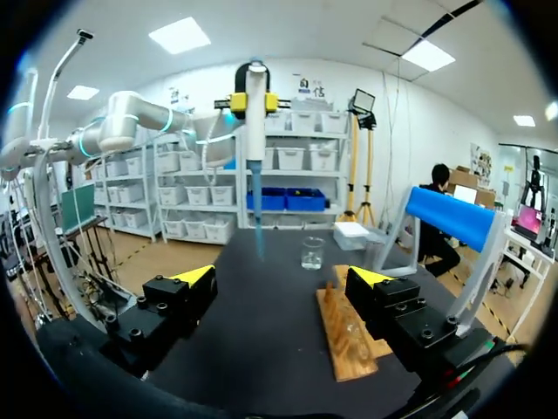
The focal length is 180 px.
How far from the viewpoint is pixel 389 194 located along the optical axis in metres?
2.479

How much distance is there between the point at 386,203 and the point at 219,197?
2376 mm

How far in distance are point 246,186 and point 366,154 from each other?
168.9 cm

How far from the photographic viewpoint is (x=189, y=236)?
213.0 centimetres

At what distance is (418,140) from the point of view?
2.267 meters

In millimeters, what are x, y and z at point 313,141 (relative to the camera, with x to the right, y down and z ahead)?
(387, -787, 2210)

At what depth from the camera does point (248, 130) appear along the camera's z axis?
8.42 inches

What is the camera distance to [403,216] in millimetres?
402

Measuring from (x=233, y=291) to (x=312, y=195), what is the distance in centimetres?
186.7

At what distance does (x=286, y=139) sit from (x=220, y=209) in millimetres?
1201

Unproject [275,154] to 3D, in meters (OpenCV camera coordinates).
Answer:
(-0.075, -0.556, 1.989)

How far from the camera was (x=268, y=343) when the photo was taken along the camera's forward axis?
266 millimetres

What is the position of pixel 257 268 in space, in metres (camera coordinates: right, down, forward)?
(-0.075, 0.191, 0.524)

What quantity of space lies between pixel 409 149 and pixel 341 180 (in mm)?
1345

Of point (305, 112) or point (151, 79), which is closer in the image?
point (305, 112)

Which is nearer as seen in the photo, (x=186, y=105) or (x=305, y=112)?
(x=305, y=112)

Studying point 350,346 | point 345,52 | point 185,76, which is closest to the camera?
point 350,346

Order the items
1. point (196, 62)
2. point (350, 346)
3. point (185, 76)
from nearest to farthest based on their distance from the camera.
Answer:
point (350, 346) → point (196, 62) → point (185, 76)

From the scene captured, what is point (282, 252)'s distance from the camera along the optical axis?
62.8 centimetres

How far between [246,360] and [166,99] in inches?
131.85

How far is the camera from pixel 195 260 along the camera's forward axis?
1856mm

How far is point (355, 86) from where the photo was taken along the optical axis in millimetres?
2125

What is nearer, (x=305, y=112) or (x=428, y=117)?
(x=305, y=112)
